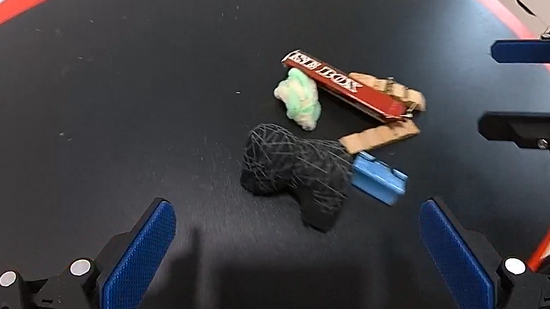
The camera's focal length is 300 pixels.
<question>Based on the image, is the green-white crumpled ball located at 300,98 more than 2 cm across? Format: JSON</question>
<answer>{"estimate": true}</answer>
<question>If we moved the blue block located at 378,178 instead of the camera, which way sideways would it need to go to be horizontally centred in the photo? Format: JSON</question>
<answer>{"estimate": "left"}</answer>
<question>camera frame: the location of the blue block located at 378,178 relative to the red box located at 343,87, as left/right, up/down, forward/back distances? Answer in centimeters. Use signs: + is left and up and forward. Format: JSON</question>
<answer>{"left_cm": -1.5, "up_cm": -5.3, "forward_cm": -2.8}</answer>
